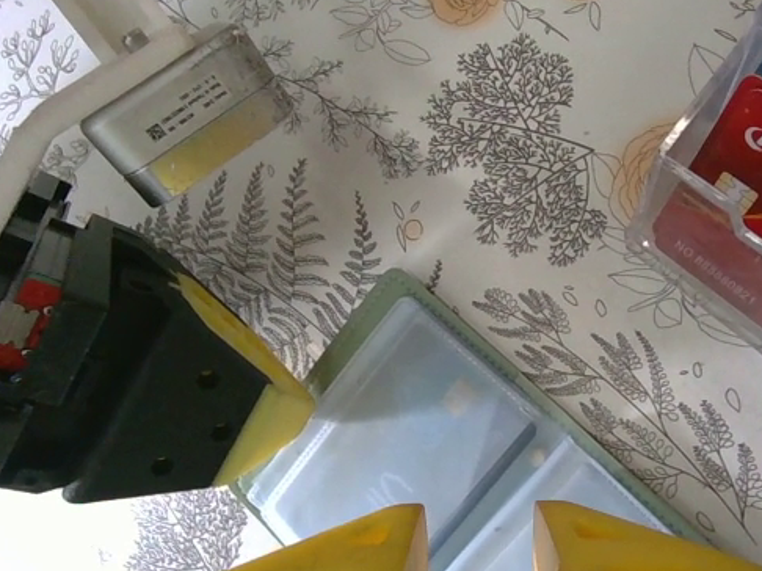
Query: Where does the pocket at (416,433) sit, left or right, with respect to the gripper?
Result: Hmm, left.
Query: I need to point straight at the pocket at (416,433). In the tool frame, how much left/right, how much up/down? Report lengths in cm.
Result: The gripper should go 1.9 centimetres left and 5.3 centimetres down.
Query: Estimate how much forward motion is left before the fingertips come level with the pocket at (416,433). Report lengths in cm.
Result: About 9.4 centimetres.
